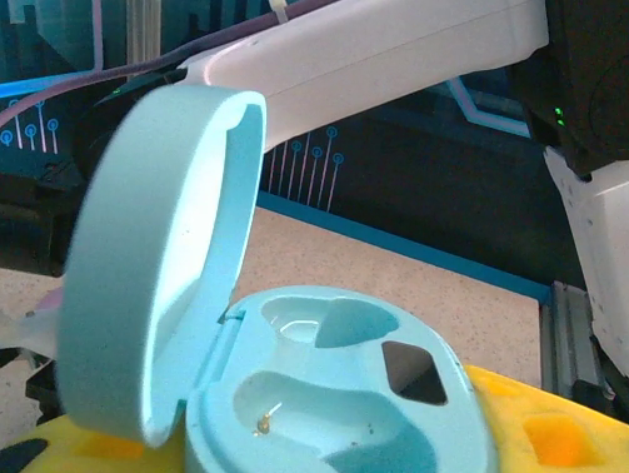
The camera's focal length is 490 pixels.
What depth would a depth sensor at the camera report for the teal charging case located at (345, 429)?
64 mm
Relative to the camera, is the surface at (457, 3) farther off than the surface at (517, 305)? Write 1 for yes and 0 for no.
0
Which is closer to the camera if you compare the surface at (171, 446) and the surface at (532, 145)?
the surface at (171, 446)
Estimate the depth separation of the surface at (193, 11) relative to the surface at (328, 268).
100 mm
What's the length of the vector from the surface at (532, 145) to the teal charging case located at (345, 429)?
669 mm
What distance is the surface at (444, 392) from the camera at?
68 mm
